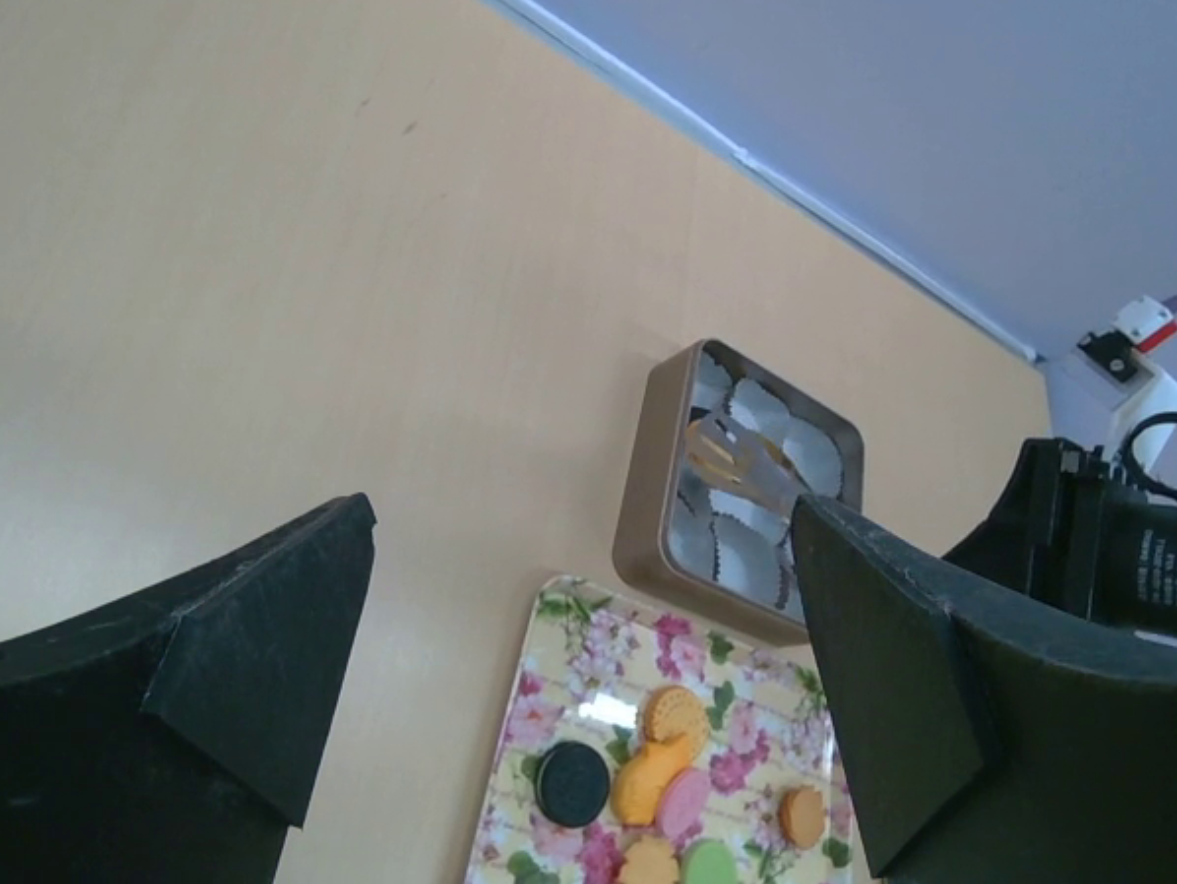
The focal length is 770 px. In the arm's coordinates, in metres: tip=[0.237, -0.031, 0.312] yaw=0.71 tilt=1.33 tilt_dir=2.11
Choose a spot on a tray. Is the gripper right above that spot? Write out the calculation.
Tray: at (599, 650)
Where the gripper would land: (264, 649)
Error right in the image: about 0.201 m
Error up in the image: about 0.011 m
Image right, in the arm's axes = (cos(yaw), sin(yaw)) = (cos(0.71), sin(0.71)) = (0.758, 0.652)
Image up, in the arm's axes = (-sin(yaw), cos(yaw)) = (-0.652, 0.758)
Move = error right * image right + error up * image up = 0.201 * (0.758, 0.652) + 0.011 * (-0.652, 0.758) = (0.145, 0.139) m
New position = tip + move = (0.237, -0.031) + (0.145, 0.139) = (0.382, 0.108) m
Distance to move = sqrt(0.145^2 + 0.139^2) = 0.201 m
Lined up (within 0.02 m)? 0.201 >= 0.02, so no
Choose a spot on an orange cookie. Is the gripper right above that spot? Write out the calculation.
Orange cookie: at (674, 713)
Where the gripper would land: (264, 649)
Error right in the image: about 0.250 m
Error up in the image: about -0.026 m
Image right, in the arm's axes = (cos(yaw), sin(yaw)) = (cos(0.71), sin(0.71)) = (0.758, 0.652)
Image up, in the arm's axes = (-sin(yaw), cos(yaw)) = (-0.652, 0.758)
Move = error right * image right + error up * image up = 0.250 * (0.758, 0.652) + (-0.026) * (-0.652, 0.758) = (0.206, 0.143) m
New position = tip + move = (0.237, -0.031) + (0.206, 0.143) = (0.443, 0.112) m
Distance to move = sqrt(0.206^2 + 0.143^2) = 0.251 m
Lined up (within 0.02 m)? 0.251 >= 0.02, so no
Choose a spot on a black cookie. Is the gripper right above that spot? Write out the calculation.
Black cookie: at (573, 776)
Where the gripper would land: (264, 649)
Error right in the image: about 0.177 m
Error up in the image: about -0.063 m
Image right, in the arm's axes = (cos(yaw), sin(yaw)) = (cos(0.71), sin(0.71)) = (0.758, 0.652)
Image up, in the arm's axes = (-sin(yaw), cos(yaw)) = (-0.652, 0.758)
Move = error right * image right + error up * image up = 0.177 * (0.758, 0.652) + (-0.063) * (-0.652, 0.758) = (0.175, 0.068) m
New position = tip + move = (0.237, -0.031) + (0.175, 0.068) = (0.412, 0.037) m
Distance to move = sqrt(0.175^2 + 0.068^2) = 0.188 m
Lined up (within 0.02 m)? 0.188 >= 0.02, so no
